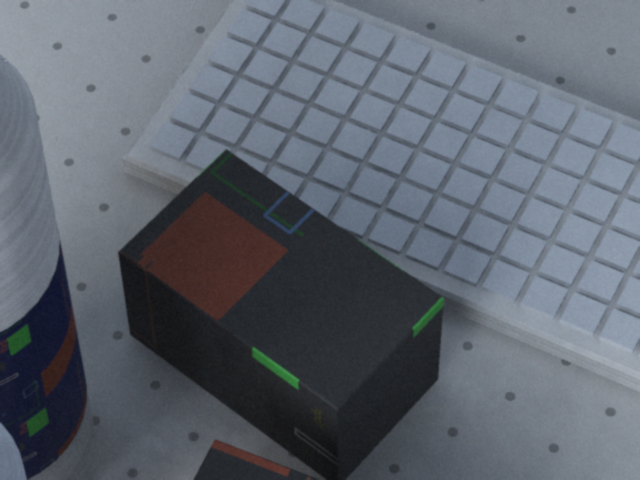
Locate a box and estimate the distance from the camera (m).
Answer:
(282, 315), 0.961 m

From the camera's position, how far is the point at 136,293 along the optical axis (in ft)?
3.275

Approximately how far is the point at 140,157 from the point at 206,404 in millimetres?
129

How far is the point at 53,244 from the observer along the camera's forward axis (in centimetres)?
86.4

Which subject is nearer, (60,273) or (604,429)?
(60,273)

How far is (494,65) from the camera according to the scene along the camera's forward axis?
3.619 feet

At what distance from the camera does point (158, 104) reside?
3.639 feet

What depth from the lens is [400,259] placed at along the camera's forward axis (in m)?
1.043

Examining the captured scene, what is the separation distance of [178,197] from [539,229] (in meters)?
0.170

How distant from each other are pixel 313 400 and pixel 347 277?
0.058 m

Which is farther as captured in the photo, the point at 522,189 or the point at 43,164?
the point at 522,189

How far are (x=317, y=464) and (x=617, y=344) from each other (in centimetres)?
14.3

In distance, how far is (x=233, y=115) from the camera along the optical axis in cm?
108.4

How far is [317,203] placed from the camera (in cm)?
105.6

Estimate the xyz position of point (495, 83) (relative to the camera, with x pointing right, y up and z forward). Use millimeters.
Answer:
(83, 74, 1094)

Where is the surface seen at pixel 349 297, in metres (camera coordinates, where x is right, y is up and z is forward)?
(0.012, -0.024, 0.966)

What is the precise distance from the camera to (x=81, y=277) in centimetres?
105.5

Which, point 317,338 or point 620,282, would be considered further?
point 620,282
